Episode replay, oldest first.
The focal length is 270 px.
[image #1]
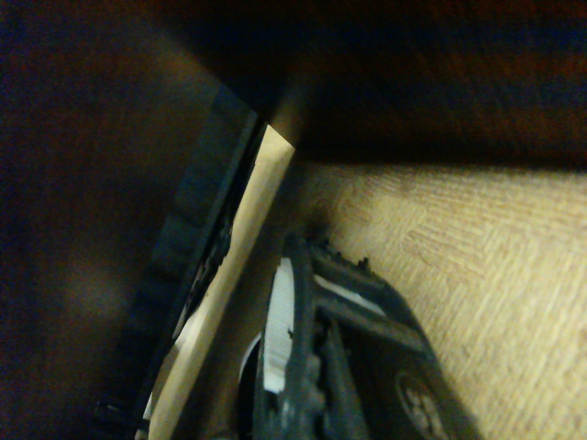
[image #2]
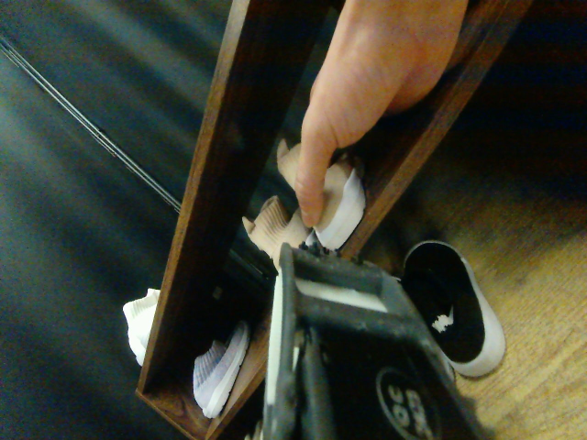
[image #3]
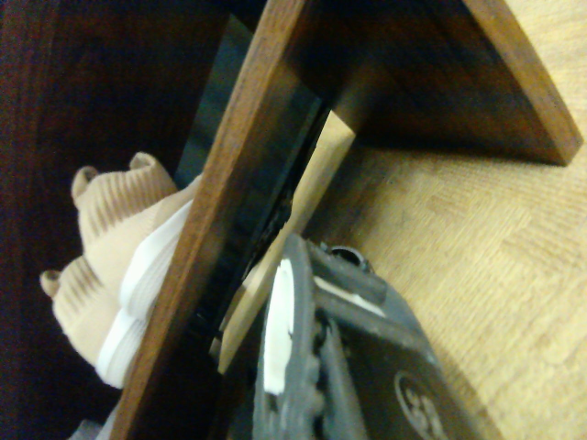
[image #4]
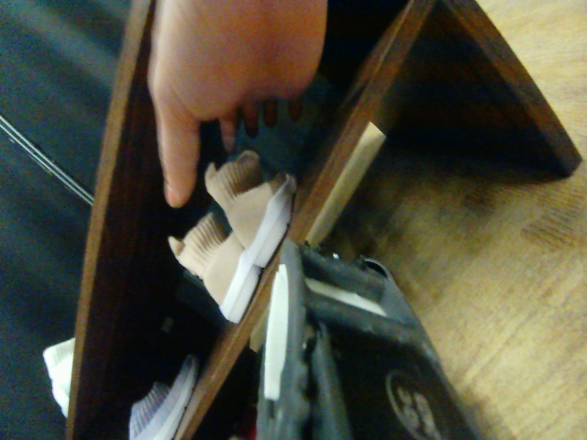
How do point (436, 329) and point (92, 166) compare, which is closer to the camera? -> Of point (436, 329) and point (92, 166), the one in front from the camera's view is point (436, 329).
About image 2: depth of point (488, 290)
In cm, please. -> Measured from the camera, point (488, 290) is 18.6 cm away.
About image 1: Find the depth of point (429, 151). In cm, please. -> Relative to the camera, point (429, 151) sits at a depth of 10.2 cm.
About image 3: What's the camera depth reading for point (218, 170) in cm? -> The distance from the camera to point (218, 170) comes out to 9.3 cm.
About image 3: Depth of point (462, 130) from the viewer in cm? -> In camera coordinates, point (462, 130) has a depth of 13.4 cm.
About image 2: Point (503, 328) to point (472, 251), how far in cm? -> The actual distance between point (503, 328) and point (472, 251) is close to 6.3 cm.
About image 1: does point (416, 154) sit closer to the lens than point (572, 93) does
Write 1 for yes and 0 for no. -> 0
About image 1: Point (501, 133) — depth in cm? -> The estimated depth of point (501, 133) from the camera is 7.1 cm.
